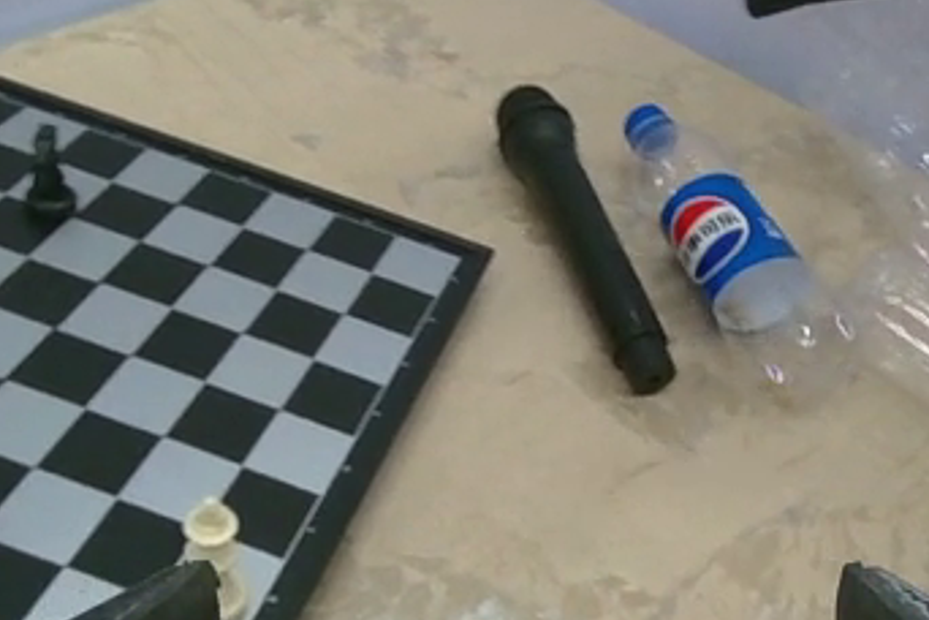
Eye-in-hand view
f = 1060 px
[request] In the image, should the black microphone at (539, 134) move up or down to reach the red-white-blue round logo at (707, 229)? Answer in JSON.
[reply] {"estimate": "down"}
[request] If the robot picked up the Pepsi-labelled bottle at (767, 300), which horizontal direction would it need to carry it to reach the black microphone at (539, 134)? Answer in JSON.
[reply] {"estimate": "left"}
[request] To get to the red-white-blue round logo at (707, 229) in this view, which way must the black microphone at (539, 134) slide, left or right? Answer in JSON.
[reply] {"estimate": "right"}
